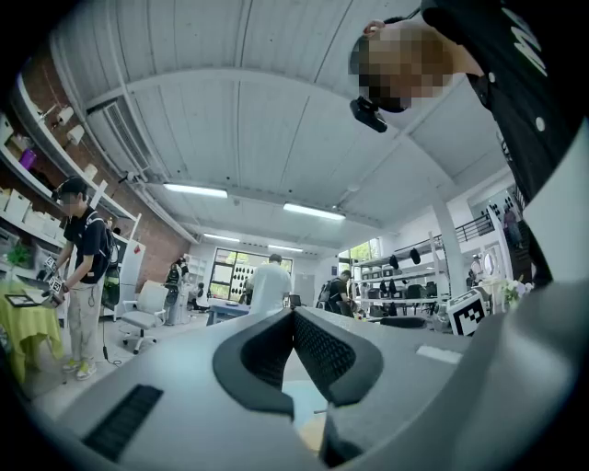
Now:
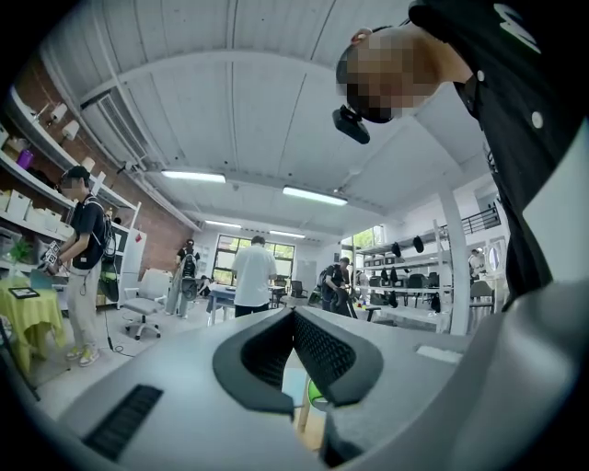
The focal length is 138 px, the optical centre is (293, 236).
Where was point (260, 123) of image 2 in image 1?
[264, 142]
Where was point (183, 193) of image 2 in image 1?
[183, 206]
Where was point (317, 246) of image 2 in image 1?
[315, 260]
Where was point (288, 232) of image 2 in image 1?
[286, 246]
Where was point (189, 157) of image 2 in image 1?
[191, 171]
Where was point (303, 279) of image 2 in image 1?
[301, 293]
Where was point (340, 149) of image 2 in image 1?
[339, 167]
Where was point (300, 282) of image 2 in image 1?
[298, 296]
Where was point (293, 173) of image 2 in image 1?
[293, 190]
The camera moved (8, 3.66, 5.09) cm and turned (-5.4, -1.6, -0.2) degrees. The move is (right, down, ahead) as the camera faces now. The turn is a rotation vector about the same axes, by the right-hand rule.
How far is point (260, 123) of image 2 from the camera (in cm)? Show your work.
Same point in image 1: (264, 142)
Lens distortion: too large to triangulate
Estimated depth ≈ 150.9 cm
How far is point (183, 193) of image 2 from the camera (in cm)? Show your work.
Same point in image 1: (183, 206)
Lens distortion: too large to triangulate
Estimated depth ≈ 325.9 cm
